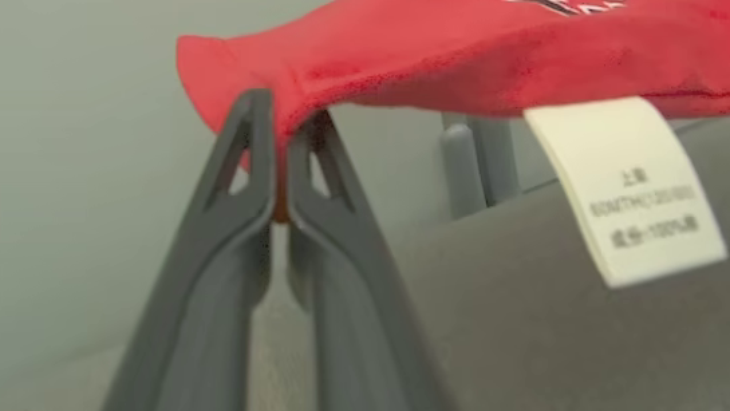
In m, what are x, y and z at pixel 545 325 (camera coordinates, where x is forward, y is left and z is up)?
(0.376, -0.092, -0.060)

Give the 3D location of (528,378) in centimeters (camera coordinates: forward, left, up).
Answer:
(35.5, -7.8, -8.2)

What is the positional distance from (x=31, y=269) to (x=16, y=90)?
207 millimetres

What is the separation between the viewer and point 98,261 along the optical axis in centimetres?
68.3

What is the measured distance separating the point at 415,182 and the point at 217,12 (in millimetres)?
307

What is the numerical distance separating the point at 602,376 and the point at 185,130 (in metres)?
0.429

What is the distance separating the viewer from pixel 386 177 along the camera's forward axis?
0.745 meters

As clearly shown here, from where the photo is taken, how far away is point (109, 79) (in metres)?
0.575

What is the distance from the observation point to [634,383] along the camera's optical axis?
1.128 feet

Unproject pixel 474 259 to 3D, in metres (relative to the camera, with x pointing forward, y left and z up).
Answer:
(0.425, -0.065, -0.030)

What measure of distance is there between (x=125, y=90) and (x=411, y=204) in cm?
35.2

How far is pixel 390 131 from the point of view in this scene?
0.709 meters

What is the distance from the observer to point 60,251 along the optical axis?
65.9 cm

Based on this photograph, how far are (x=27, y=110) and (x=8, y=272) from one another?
189mm

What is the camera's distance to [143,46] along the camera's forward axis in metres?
0.568

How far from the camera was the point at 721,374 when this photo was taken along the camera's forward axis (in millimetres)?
339

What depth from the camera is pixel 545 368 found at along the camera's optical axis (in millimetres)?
357
